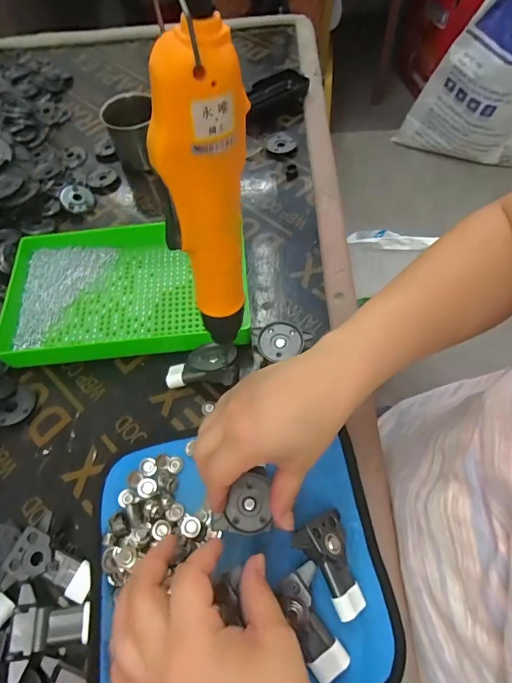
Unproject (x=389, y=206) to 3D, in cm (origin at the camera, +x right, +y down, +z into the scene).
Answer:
(61.6, -62.1, 193.6)

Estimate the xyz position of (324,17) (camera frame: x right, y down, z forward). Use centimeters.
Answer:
(20.1, -94.1, 121.8)

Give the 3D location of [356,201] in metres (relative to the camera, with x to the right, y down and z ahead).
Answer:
(0.468, -0.647, 1.943)

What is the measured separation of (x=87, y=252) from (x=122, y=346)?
135 mm

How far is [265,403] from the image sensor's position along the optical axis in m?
0.274

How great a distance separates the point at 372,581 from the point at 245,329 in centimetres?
22.2

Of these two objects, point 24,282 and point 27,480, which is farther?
point 24,282

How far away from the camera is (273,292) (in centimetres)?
44.7

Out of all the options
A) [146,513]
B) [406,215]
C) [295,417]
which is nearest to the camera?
[295,417]

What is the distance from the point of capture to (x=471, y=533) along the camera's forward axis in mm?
266

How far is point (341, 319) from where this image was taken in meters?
0.418

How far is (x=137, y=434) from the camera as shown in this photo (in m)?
0.379

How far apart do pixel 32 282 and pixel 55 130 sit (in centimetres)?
30.0

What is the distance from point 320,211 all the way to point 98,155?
0.321 m

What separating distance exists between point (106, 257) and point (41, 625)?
0.338 metres

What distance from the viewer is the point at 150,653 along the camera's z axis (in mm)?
216

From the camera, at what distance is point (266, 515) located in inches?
12.32

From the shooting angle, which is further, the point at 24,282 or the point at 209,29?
the point at 24,282

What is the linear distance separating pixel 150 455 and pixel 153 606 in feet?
0.482

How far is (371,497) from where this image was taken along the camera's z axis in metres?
0.336

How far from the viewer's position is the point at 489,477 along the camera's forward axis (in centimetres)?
24.8

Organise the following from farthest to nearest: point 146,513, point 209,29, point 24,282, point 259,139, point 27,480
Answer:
point 259,139 → point 24,282 → point 27,480 → point 146,513 → point 209,29
